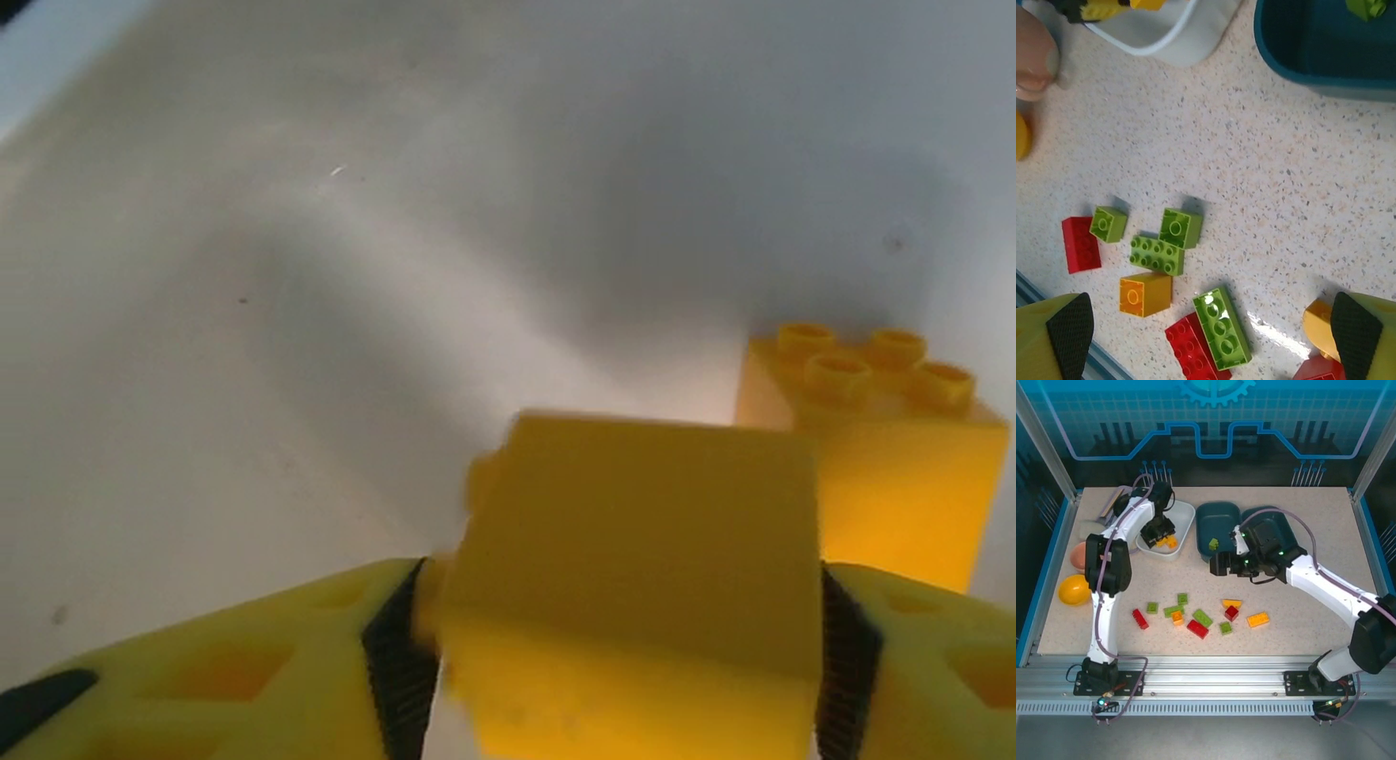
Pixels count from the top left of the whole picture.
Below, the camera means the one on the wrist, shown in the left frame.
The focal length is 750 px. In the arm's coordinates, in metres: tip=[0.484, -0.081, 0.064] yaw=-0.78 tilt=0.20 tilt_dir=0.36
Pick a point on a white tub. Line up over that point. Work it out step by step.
White tub: pixel (383, 158)
Going straight down, the gripper lands at: (620, 598)
Gap right in the image ≈ -0.034 m
Gap up in the image ≈ 0.052 m
Image right, in the arm's axes = (cos(yaw), sin(yaw)) = (cos(-0.78), sin(-0.78)) = (0.711, -0.703)
Image up, in the arm's axes = (-sin(yaw), cos(yaw)) = (0.703, 0.711)
Move = gap right * image right + gap up * image up = -0.034 * (0.711, -0.703) + 0.052 * (0.703, 0.711) = (0.012, 0.061) m
New position = tip + move = (0.484, -0.081) + (0.012, 0.061) = (0.496, -0.020) m
Length of the move = sqrt(0.012^2 + 0.061^2) = 0.062 m
Lined up before the move (within 0.02 m)? 0.062 >= 0.02, so no
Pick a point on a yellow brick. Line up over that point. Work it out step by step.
Yellow brick: pixel (640, 576)
Going straight down, the gripper lands at: (620, 598)
Gap right in the image ≈ 0.001 m
Gap up in the image ≈ 0.010 m
Image right, in the arm's axes = (cos(yaw), sin(yaw)) = (cos(-0.78), sin(-0.78)) = (0.711, -0.703)
Image up, in the arm's axes = (-sin(yaw), cos(yaw)) = (0.703, 0.711)
Move = gap right * image right + gap up * image up = 0.001 * (0.711, -0.703) + 0.010 * (0.703, 0.711) = (0.008, 0.006) m
New position = tip + move = (0.484, -0.081) + (0.008, 0.006) = (0.492, -0.075) m
Length of the move = sqrt(0.008^2 + 0.006^2) = 0.010 m
Lined up before the move (within 0.02 m)? 0.010 < 0.02, so yes
